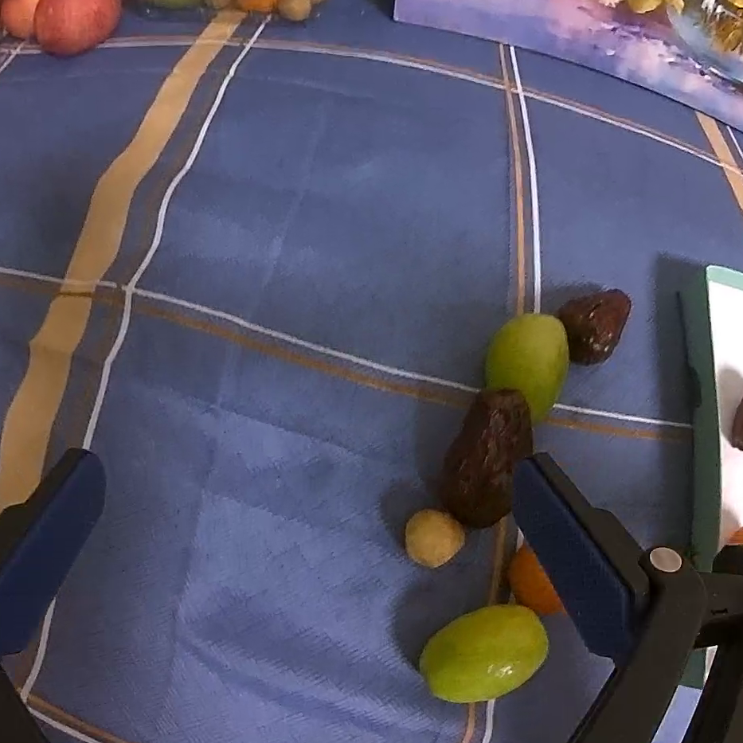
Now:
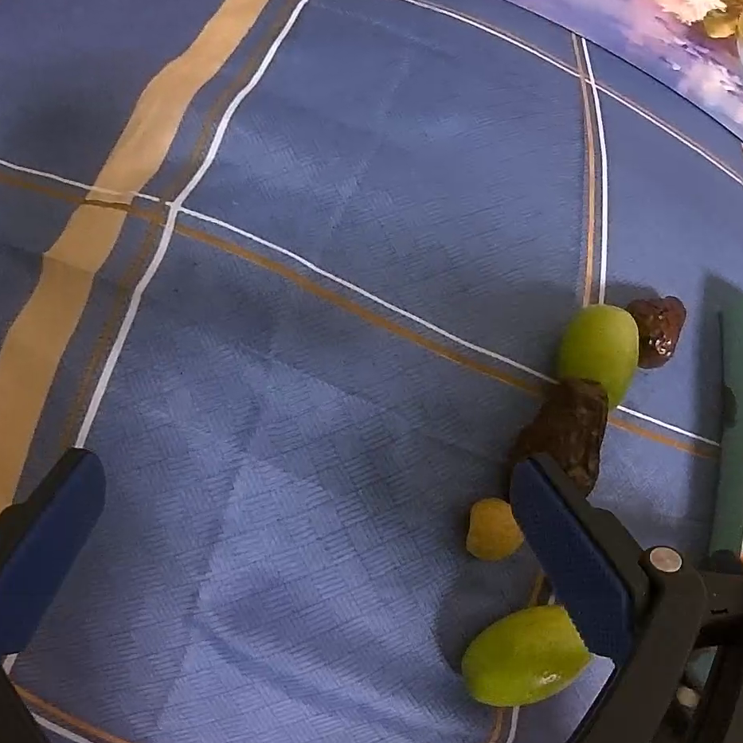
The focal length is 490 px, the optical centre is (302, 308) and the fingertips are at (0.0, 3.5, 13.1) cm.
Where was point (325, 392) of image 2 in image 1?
[266, 431]
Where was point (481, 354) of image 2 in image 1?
[410, 379]
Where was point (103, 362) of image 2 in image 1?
[85, 427]
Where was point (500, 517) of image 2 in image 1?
[432, 526]
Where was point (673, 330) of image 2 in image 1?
[610, 323]
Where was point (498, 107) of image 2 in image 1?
[417, 140]
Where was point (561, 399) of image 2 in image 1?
[479, 412]
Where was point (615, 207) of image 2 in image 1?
[548, 212]
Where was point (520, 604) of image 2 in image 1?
[475, 604]
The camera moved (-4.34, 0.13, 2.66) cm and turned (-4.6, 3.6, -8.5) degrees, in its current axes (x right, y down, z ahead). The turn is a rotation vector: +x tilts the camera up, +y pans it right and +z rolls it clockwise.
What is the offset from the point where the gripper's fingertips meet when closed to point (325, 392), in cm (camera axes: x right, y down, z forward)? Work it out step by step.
Match in image 1: (266, 431)
Lens distortion: small
Corrected for the turn = (266, 431) rotated by (4.6, -3.6, 8.5) degrees = (221, 382)
Disparity in x = 221 − 325 = -104 px
Pixels from centre = 221 − 302 = -81 px
Depth = (focal length × move right − pixels from centre × move ahead) ÷ disparity = (490 × (-4.34) − (-81) × 2.66) ÷ (-104) = (-2126.6 − (-215.46)) ÷ (-104) = -1911.14 ÷ (-104) = 18.4 cm
Right of the camera = (x − centre x) × depth ÷ focal length = (325 − 302) × 18.4 ÷ 490 = 0.9 cm
Down from the camera = (y − centre y) × depth ÷ focal length = (392 − 308) × 18.4 ÷ 490 = 3.2 cm
From the fingertips = (right, down, depth) − fingertips = (0.9, 3.2, 18.4) − (0.0, 3.5, 13.1) = (0.9, -0.3, 5.3) cm
Would the fingertips close on that exact spot? no
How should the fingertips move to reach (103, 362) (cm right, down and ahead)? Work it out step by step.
Match in image 1: (85, 427)
Lens distortion: too large to triangulate
Depth by eye ≈ 17.6 cm
Right of the camera ≈ -7.6 cm
Down from the camera ≈ 2.1 cm
From the fingertips = (right, down, depth) − fingertips = (-7.6, 2.1, 17.6) − (0.0, 3.5, 13.1) = (-7.6, -1.4, 4.5) cm
Would the fingertips close on that exact spot? no
